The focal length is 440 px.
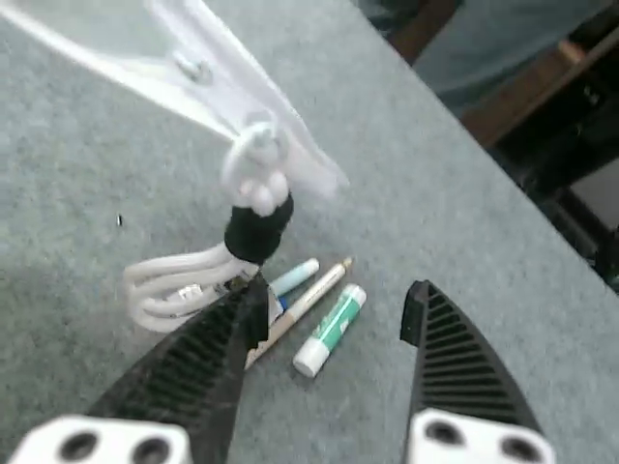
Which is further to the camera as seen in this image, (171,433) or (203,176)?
(203,176)

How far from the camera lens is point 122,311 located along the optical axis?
0.300m

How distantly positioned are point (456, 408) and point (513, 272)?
41.1 centimetres

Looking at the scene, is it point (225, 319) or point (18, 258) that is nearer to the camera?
point (225, 319)

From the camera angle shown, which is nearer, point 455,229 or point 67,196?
point 67,196

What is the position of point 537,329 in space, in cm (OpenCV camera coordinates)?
(22.5, 9.8, 42.7)

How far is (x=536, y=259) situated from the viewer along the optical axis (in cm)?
47.0

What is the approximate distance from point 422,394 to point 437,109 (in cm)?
48.8

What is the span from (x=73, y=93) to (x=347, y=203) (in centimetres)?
25.0

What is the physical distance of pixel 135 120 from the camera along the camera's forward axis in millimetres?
368

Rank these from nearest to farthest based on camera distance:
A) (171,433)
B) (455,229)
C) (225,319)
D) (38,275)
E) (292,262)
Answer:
(171,433) → (225,319) → (38,275) → (292,262) → (455,229)

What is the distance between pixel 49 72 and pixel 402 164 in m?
0.333

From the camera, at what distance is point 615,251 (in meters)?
1.244

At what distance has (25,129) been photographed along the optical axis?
0.329m

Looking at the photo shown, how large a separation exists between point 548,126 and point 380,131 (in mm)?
1107

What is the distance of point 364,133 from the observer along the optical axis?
1.514 feet

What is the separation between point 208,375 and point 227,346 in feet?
0.033

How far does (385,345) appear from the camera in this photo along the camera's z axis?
0.359 m

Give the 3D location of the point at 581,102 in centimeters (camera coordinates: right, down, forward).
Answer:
(78.0, -35.1, 123.9)

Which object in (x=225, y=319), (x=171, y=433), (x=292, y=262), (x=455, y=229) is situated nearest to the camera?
(x=171, y=433)

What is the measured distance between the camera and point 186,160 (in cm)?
36.8

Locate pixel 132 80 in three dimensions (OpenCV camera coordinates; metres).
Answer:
(-0.047, -0.040, 0.120)

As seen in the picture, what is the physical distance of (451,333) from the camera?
4.10 inches
